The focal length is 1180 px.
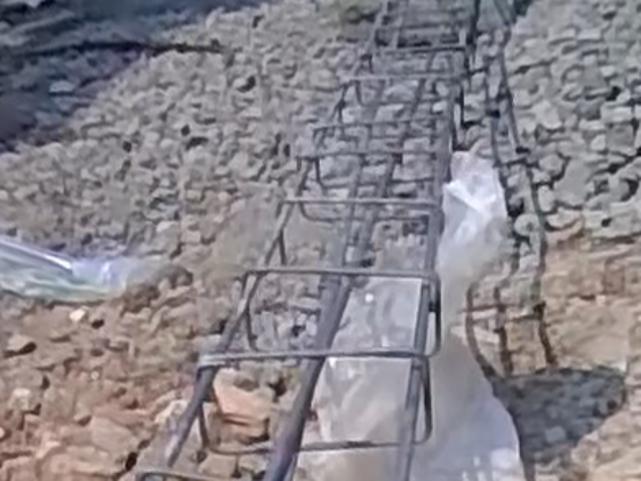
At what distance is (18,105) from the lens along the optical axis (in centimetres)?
210.2

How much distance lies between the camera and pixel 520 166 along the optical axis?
1.53 m

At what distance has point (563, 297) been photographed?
4.058ft

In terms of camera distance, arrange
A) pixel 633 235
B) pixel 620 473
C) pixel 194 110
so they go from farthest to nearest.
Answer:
pixel 194 110 > pixel 633 235 > pixel 620 473

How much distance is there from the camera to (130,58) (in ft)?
7.25

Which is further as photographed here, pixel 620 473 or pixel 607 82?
pixel 607 82

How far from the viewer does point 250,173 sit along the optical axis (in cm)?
171.9

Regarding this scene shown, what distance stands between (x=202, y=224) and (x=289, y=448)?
922 millimetres

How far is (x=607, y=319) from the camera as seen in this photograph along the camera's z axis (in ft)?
3.96

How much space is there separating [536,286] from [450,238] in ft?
1.14

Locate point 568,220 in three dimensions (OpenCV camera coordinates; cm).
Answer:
(30.7, -2.4, 147.4)

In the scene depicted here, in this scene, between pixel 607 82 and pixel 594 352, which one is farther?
pixel 607 82

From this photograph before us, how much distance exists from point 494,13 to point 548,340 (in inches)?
44.67

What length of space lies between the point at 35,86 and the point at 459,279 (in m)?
1.44

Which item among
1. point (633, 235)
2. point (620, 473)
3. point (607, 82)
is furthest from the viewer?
point (607, 82)

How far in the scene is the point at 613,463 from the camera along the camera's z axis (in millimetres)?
1011

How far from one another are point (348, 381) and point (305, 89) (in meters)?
1.05

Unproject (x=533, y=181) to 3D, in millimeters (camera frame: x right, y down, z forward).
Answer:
(272, -75, 1520)

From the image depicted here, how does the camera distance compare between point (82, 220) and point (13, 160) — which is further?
point (13, 160)

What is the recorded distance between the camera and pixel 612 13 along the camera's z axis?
1.69 metres

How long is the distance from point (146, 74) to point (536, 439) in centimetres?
128.1

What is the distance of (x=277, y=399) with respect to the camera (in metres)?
1.11

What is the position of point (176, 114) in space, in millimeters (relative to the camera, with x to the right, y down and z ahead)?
(-229, -201, 1880)
